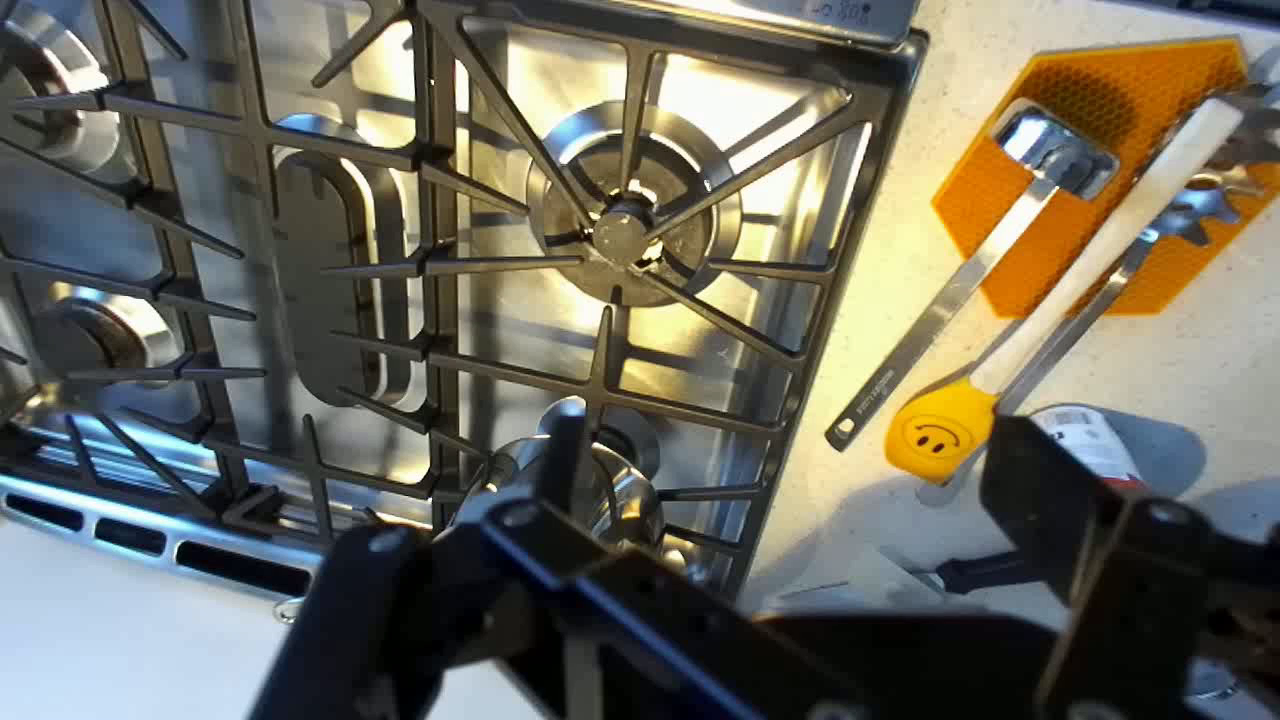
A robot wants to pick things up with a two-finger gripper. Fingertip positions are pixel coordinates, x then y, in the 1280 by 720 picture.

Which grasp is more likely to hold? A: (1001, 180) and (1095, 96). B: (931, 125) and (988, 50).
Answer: A

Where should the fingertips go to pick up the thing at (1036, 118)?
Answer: [[1013, 177], [1082, 101]]

